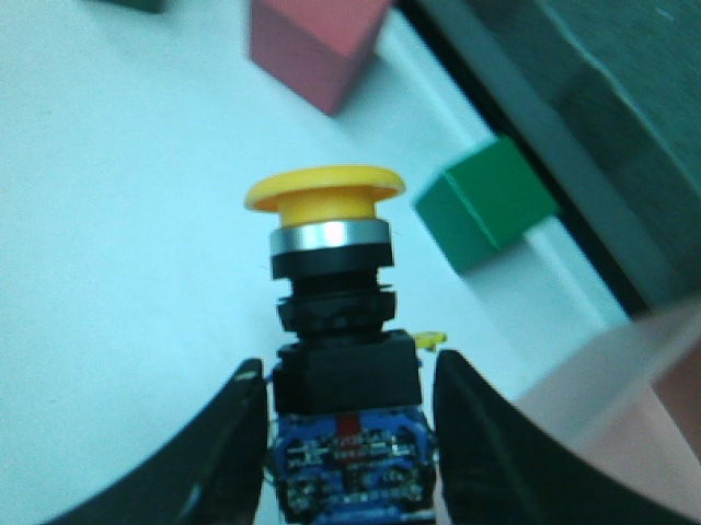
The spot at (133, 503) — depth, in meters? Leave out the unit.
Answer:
0.066
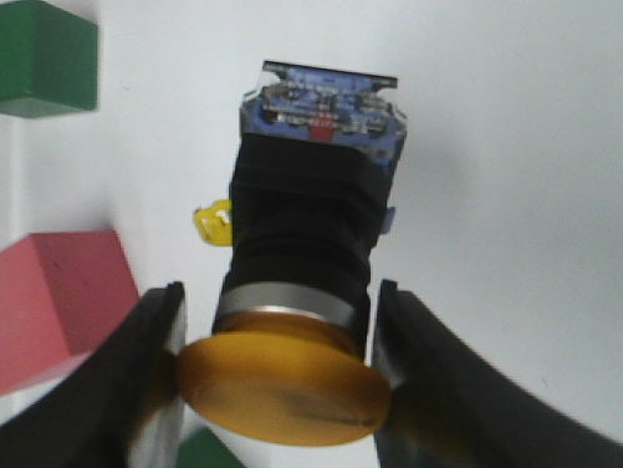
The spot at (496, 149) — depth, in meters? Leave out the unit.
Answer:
0.247
